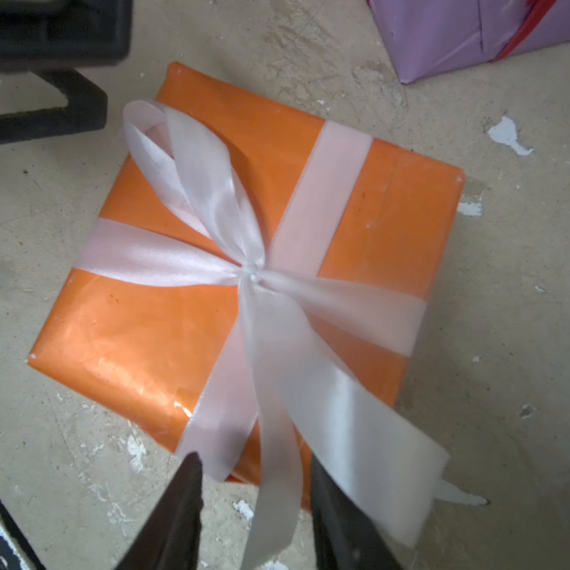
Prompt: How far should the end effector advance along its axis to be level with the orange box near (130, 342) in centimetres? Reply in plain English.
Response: The axial distance from the jaws to the orange box is 3.3 centimetres.

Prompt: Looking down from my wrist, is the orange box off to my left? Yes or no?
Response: Yes

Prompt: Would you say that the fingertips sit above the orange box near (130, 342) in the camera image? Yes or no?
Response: No.

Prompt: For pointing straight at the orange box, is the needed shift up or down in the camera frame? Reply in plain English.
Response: To face the orange box head-on, the arm should shift in its camera frame up.

